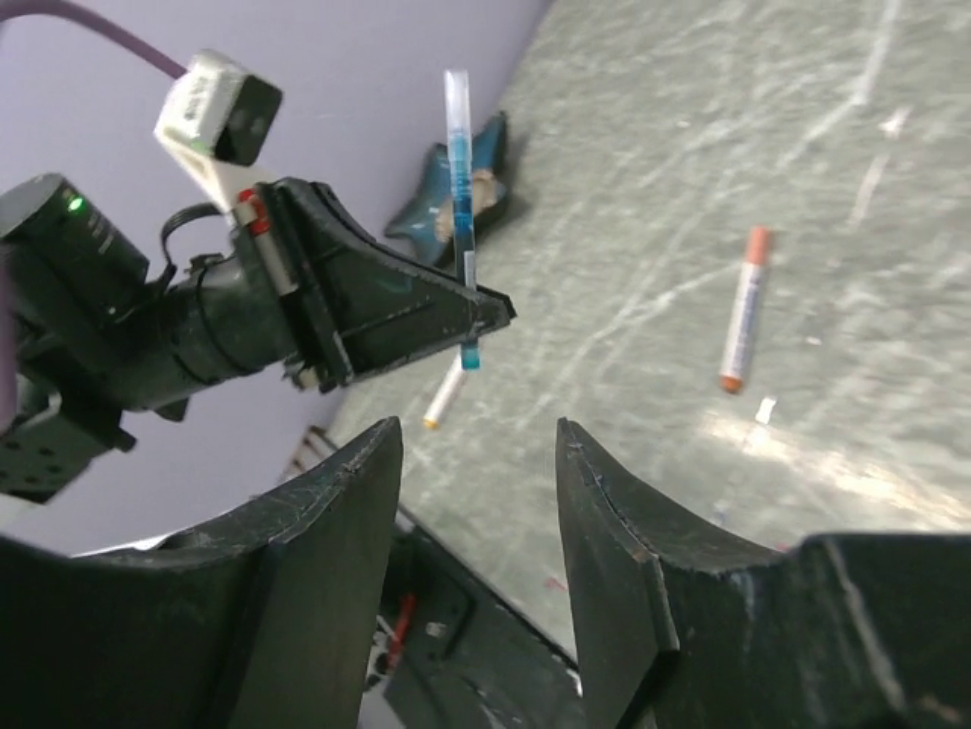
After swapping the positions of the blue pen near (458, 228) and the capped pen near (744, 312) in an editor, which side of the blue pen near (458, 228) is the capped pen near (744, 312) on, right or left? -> left
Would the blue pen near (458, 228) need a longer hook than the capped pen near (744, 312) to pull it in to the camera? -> no
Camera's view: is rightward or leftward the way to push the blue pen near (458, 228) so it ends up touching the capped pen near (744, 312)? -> rightward
